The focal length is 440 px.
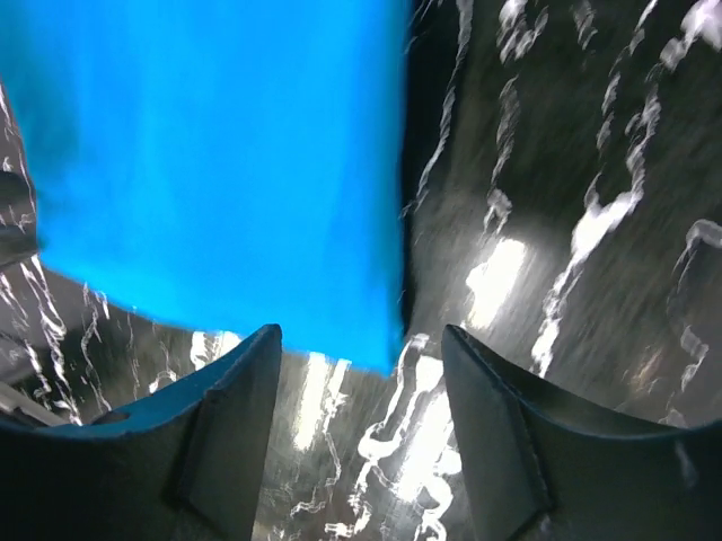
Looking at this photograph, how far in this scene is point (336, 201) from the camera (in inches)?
7.11

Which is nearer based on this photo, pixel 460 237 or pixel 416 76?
pixel 416 76

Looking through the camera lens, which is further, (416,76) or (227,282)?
(227,282)

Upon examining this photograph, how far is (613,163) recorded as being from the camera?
0.157 metres

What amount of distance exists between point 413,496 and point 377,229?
0.185 m

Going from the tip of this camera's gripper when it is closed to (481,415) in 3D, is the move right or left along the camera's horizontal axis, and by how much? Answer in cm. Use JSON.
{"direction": "right", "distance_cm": 2.8}

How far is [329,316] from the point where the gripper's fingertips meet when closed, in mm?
67

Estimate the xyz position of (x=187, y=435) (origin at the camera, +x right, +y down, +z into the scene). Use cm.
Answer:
(-2.9, 2.6, 7.1)

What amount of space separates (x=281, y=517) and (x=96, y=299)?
8.78 inches

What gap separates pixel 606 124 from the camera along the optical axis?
15.3 cm

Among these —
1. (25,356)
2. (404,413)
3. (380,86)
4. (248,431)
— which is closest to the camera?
(248,431)

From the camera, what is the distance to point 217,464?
0.277ft

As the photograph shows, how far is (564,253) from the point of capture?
0.177 metres

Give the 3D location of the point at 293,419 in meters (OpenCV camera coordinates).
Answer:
(-0.047, 0.096, 0.292)

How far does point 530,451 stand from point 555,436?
0.011m

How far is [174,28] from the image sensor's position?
0.170m

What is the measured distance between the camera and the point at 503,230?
183 mm

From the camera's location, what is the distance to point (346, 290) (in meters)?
0.204

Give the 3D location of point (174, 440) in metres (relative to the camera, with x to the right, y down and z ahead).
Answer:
(-0.029, 0.025, 0.066)

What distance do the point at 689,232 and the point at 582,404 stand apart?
0.373 ft

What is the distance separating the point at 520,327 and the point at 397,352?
0.208ft

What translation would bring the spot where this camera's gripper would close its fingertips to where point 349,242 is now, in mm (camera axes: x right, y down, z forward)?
(-5, -33, 41)

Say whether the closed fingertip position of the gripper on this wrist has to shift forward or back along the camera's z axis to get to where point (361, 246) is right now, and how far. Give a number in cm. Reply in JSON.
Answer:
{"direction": "forward", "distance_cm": 4.1}

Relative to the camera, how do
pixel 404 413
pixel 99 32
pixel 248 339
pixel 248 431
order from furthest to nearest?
1. pixel 404 413
2. pixel 99 32
3. pixel 248 339
4. pixel 248 431

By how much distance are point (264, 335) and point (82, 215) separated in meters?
0.172

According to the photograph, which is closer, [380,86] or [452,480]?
[380,86]

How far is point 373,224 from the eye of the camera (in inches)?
7.32
